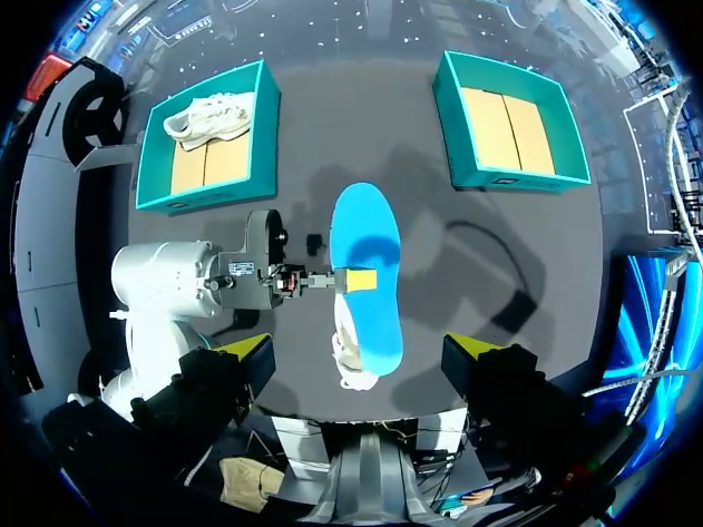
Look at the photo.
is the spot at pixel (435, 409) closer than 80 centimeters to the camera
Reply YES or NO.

YES

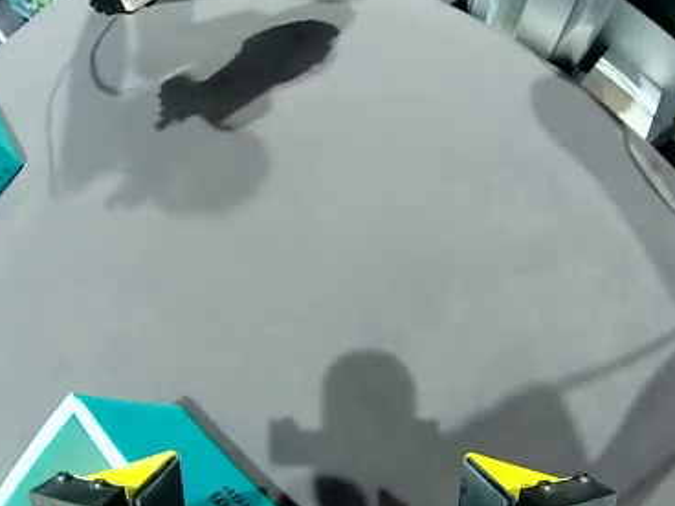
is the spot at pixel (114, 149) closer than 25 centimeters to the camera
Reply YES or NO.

NO

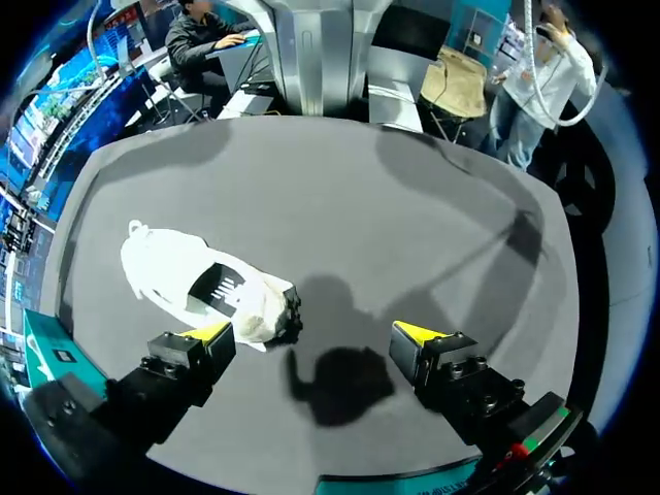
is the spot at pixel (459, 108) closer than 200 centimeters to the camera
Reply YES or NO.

YES

